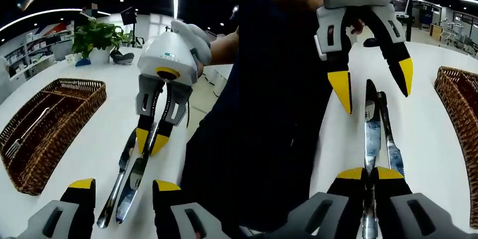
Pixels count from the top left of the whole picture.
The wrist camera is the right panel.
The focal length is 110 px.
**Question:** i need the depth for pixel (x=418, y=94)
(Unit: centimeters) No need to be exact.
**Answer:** 21 centimeters

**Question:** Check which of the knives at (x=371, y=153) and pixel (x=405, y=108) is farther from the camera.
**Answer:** Pixel (x=405, y=108)

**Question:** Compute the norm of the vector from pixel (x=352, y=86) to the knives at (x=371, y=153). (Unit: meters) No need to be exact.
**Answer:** 0.17 meters

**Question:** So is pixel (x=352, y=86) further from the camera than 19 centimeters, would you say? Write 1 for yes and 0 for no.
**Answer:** 1

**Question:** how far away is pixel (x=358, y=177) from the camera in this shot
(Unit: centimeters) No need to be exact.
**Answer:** 9 centimeters

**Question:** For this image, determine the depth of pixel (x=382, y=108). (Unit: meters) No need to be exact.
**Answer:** 0.20 meters

